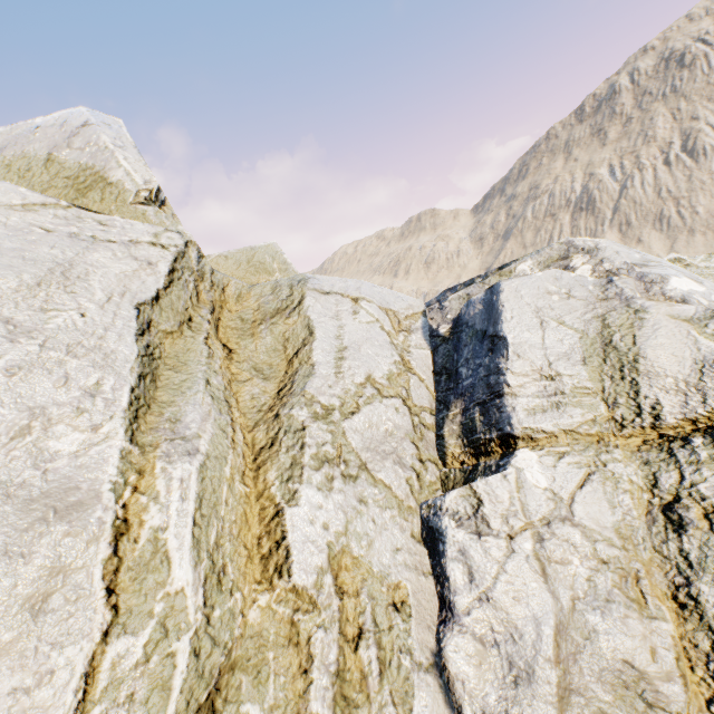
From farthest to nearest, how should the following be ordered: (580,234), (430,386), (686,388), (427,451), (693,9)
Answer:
(693,9) > (580,234) > (430,386) > (427,451) > (686,388)

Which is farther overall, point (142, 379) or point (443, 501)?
point (443, 501)

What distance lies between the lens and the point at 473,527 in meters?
4.41

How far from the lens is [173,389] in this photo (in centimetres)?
459

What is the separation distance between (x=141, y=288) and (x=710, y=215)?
205ft

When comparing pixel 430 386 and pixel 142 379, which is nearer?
pixel 142 379

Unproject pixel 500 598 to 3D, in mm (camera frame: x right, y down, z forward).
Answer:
(1545, 2603, 3848)

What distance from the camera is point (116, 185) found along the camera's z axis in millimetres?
6395

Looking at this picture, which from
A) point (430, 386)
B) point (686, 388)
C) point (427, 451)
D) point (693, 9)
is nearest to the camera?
point (686, 388)

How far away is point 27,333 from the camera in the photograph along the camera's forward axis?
3738 mm

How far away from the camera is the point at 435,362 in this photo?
24.7 feet

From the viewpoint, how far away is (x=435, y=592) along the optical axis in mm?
4359

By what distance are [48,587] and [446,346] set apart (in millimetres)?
6821

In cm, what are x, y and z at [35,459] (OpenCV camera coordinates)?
(-273, 87, 303)

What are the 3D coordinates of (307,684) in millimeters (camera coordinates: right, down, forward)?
(-461, 3038, 3312)

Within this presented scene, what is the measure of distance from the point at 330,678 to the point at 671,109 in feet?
284

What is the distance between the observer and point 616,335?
17.7ft

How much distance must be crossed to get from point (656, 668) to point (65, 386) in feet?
20.5

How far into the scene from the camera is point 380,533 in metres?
4.52

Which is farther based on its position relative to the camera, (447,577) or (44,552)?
(447,577)

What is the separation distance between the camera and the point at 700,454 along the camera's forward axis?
4.08 metres

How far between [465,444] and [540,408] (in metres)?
1.31

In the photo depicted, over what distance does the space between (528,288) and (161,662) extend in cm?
665
